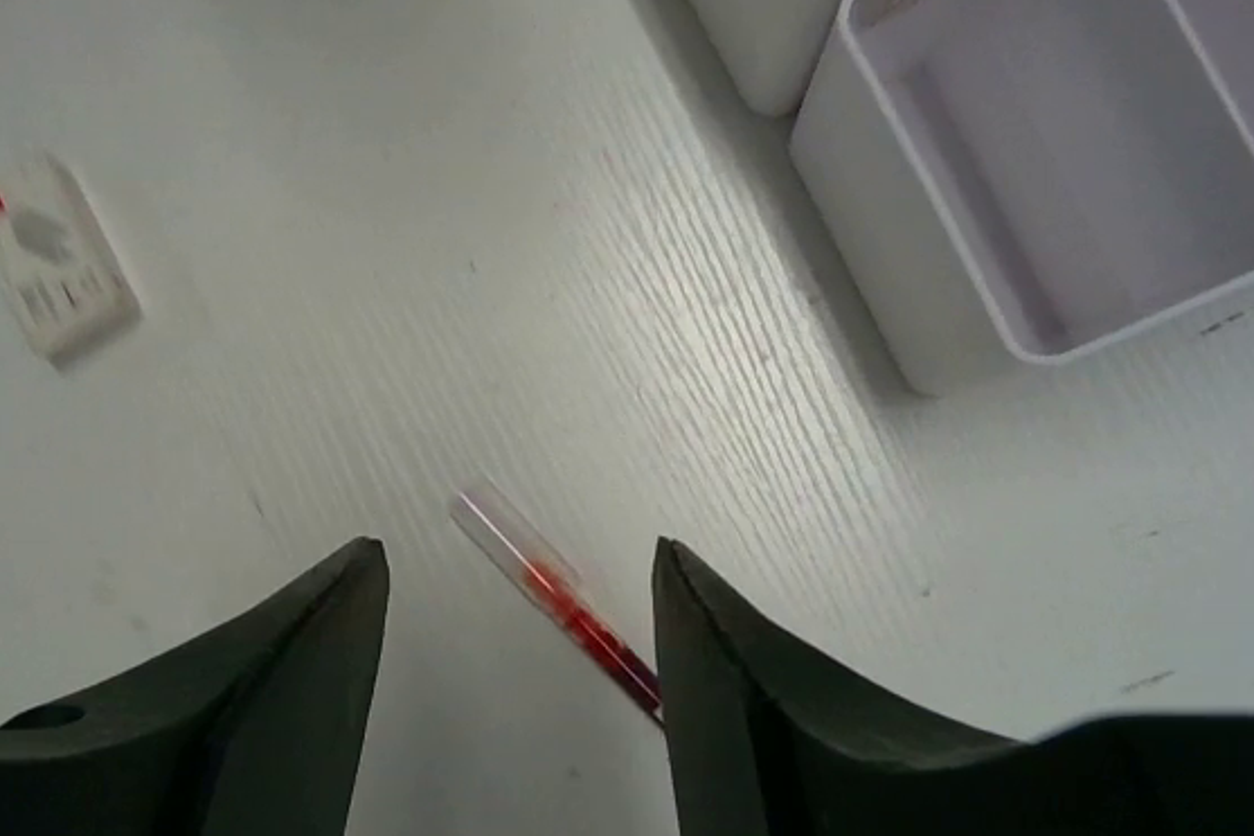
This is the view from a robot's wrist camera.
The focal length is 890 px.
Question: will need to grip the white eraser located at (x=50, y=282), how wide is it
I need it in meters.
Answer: Approximately 0.033 m

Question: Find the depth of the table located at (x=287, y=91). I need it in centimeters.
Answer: Approximately 27.5 cm

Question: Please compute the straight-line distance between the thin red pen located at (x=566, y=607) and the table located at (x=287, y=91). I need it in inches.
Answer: Approximately 7.2 in

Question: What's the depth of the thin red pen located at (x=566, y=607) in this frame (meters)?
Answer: Approximately 0.259 m

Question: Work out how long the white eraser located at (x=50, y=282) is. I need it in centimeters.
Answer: Approximately 5.8 cm

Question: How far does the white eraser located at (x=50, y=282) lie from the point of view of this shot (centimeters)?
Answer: Approximately 26.1 cm

